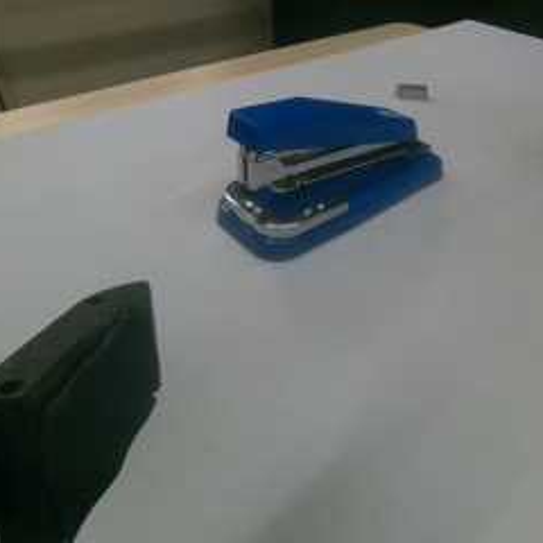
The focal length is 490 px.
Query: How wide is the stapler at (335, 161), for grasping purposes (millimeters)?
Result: 69
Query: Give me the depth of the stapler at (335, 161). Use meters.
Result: 0.254
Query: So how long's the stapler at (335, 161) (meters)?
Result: 0.108
